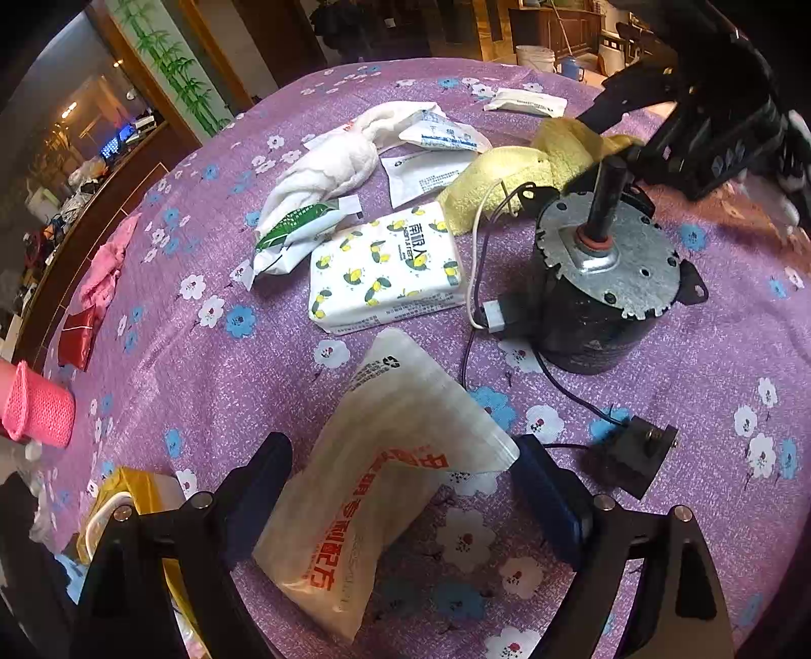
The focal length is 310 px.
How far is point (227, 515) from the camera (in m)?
0.063
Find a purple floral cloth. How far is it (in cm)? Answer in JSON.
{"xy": [201, 364], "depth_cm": 16.5}
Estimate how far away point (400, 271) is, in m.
0.134
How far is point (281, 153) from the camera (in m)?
0.272
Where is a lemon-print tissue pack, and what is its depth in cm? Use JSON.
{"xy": [390, 268], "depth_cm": 13.6}
